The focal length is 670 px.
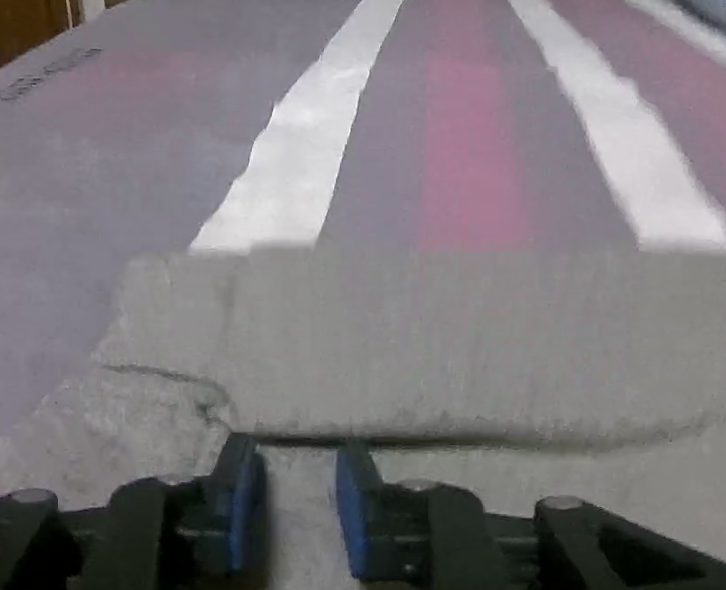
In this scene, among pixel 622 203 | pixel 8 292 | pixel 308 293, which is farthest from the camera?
pixel 622 203

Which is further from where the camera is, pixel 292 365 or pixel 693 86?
pixel 693 86

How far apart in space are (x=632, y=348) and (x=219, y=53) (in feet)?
1.57

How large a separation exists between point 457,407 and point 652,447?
5.6cm

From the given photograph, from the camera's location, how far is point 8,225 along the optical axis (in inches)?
11.67

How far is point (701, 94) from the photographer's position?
18.41 inches

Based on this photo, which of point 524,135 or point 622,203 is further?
point 524,135

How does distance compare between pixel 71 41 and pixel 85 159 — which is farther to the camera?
pixel 71 41

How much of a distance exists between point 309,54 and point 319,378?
0.44m

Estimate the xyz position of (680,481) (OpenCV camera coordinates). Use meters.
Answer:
(0.084, 0.048, 0.156)

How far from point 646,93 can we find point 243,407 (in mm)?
429

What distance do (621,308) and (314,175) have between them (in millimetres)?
185

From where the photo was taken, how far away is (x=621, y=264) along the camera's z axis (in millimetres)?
229

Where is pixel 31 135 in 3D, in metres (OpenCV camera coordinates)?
(-0.219, -0.108, 0.397)

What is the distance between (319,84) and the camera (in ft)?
1.55

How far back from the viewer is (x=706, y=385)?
182mm

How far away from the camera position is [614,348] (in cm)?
19.1

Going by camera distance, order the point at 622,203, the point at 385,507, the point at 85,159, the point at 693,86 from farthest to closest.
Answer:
the point at 693,86 > the point at 85,159 > the point at 622,203 > the point at 385,507

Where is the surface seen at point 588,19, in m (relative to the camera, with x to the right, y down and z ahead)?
(0.276, -0.328, 0.719)

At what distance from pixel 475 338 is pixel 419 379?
26 mm

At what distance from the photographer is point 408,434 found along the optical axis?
161mm

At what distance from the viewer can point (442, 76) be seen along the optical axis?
49.0cm

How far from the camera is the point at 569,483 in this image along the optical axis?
0.15 m
